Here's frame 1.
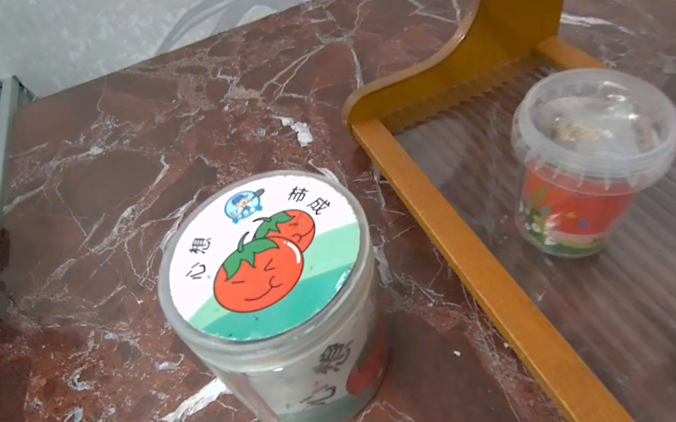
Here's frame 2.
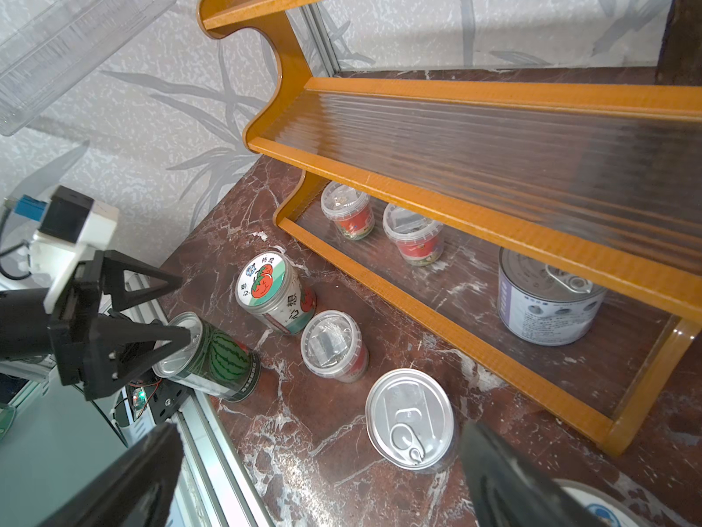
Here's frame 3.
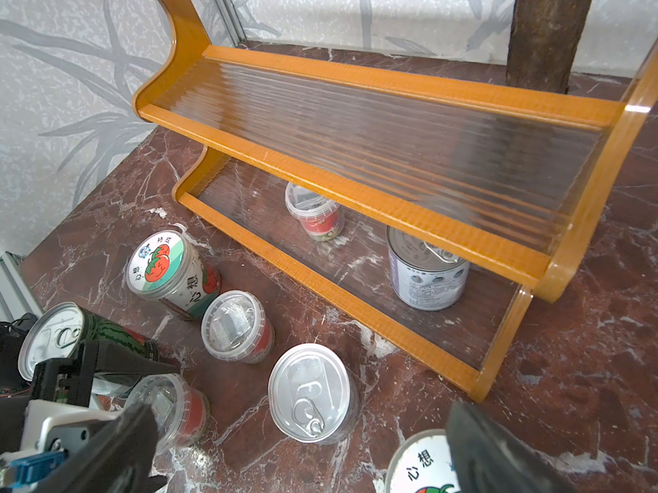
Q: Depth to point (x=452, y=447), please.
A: ~9.9cm
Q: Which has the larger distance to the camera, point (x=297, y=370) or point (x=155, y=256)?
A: Point (x=155, y=256)
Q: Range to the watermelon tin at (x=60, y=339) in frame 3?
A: ~29.3cm
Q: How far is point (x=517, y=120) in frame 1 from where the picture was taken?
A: ~20.1cm
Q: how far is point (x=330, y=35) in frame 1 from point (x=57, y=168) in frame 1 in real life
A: ~27.7cm
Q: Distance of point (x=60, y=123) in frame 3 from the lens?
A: ~57.6cm
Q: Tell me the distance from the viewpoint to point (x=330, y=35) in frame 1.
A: ~46.4cm
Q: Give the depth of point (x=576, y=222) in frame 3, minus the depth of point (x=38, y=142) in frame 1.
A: -24.9cm
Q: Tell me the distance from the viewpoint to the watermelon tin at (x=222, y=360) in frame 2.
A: ~34.8cm
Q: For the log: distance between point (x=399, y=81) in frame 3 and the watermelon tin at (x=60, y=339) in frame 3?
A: ~41.2cm
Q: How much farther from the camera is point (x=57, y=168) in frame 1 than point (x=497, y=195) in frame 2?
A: 16.1cm
